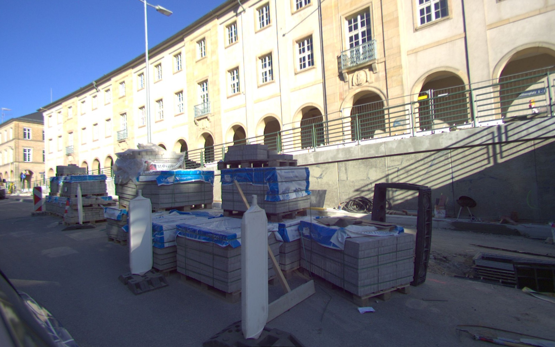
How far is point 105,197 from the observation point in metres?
10.7

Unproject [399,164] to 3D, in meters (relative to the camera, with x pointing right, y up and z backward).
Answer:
(4.42, 0.26, -10.10)

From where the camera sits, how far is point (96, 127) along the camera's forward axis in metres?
37.6

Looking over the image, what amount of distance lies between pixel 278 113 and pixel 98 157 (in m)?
28.3

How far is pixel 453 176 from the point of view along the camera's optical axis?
9.09 metres

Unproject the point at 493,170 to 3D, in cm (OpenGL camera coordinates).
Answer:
(642, 6, -840)

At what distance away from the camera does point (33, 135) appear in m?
55.1

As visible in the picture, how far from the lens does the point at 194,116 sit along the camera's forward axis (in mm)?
25625

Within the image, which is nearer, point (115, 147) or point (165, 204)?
point (165, 204)

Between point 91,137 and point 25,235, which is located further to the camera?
point 91,137

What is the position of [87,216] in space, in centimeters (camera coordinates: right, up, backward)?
(-591, -136, -917)

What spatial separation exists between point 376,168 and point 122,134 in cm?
3101

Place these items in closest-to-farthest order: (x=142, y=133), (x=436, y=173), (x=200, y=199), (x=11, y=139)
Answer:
(x=200, y=199) < (x=436, y=173) < (x=142, y=133) < (x=11, y=139)

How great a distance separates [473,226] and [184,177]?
7908 millimetres

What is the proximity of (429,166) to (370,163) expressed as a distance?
2.00 meters

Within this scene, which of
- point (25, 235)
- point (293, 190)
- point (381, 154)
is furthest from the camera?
point (381, 154)

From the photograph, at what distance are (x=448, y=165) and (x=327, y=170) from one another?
4.34 meters

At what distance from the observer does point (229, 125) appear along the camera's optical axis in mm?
23014

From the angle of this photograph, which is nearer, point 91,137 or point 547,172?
point 547,172

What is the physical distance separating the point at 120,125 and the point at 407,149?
33.3 metres

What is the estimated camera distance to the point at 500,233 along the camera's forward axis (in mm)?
7603

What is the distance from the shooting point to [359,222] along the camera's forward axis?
9.89 m

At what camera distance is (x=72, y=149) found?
4113cm
